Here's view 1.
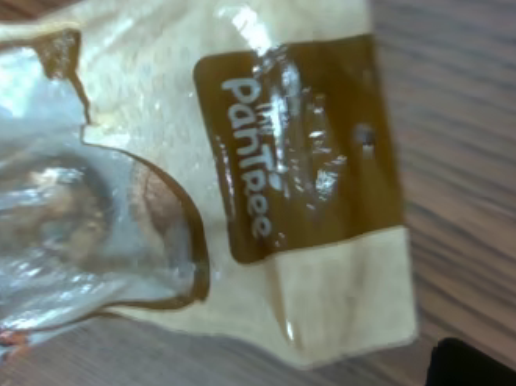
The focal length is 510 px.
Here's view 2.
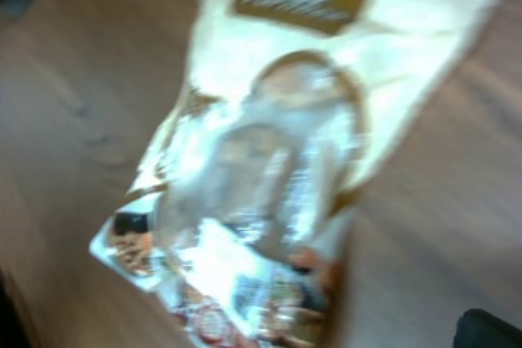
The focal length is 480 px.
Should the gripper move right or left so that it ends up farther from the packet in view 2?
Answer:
Left.
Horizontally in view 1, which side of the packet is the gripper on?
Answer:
Right.
